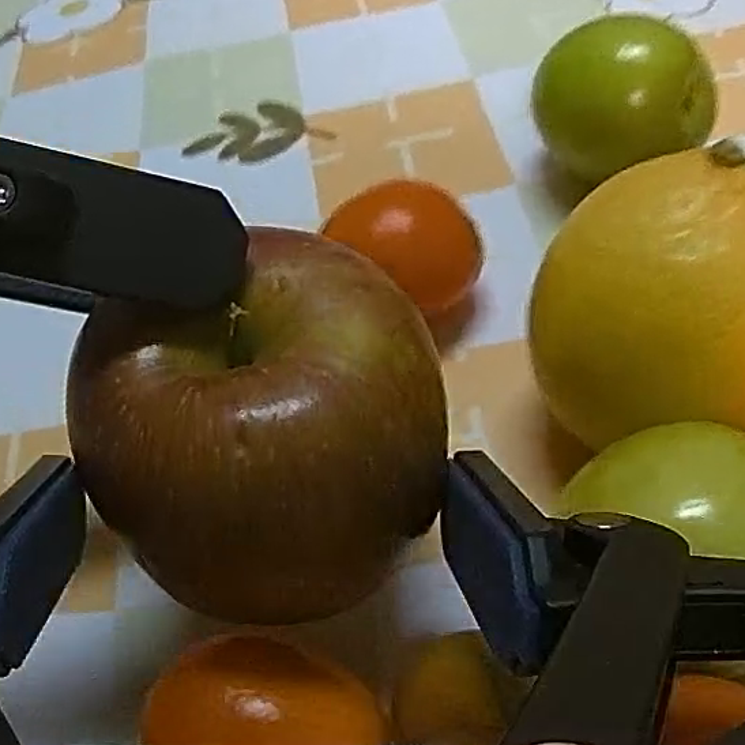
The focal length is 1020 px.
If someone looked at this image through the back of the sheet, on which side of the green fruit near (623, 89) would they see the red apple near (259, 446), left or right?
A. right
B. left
A. right
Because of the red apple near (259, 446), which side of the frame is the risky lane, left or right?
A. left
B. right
A. left
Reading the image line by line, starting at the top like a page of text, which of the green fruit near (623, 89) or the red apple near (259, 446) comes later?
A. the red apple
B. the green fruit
A. the red apple
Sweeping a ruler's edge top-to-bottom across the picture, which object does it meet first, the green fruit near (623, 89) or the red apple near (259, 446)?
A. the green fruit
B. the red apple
A. the green fruit
